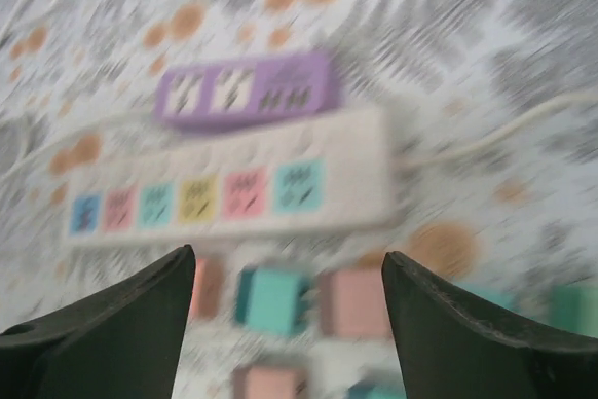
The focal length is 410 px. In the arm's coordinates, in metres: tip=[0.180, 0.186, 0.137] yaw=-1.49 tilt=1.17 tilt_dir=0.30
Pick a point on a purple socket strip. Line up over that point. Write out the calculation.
Purple socket strip: pixel (219, 97)
Going straight down, the gripper lands at: (370, 279)
Gap right in the image ≈ -0.113 m
Gap up in the image ≈ 0.144 m
Image right, in the arm's axes = (cos(yaw), sin(yaw)) = (cos(-1.49), sin(-1.49)) = (0.081, -0.997)
Image up, in the arm's axes = (-sin(yaw), cos(yaw)) = (0.997, 0.081)
Move = gap right * image right + gap up * image up = -0.113 * (0.081, -0.997) + 0.144 * (0.997, 0.081) = (0.134, 0.124) m
Target = tip + move = (0.180, 0.186) + (0.134, 0.124) = (0.314, 0.310) m
Distance to move = sqrt(0.134^2 + 0.124^2) = 0.183 m
Lined up before the move (within 0.02 m)? 0.183 >= 0.02, so no
